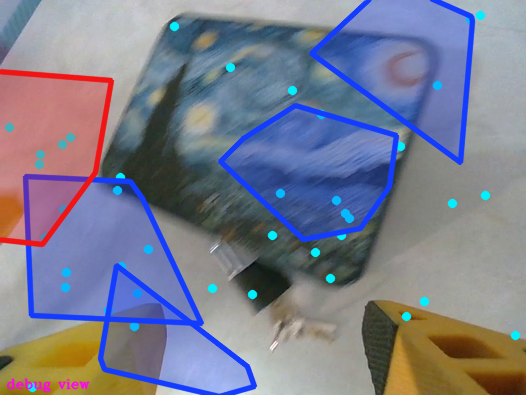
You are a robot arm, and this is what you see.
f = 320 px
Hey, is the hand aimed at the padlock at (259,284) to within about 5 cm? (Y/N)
N
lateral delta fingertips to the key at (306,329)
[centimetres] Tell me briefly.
Should be 3.0 cm to the right.
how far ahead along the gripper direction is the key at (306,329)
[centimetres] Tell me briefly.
8.5 cm forward.
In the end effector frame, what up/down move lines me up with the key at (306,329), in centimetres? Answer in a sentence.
I'd say 9.9 cm down.
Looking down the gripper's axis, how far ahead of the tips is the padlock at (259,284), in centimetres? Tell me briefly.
10.3 cm forward.
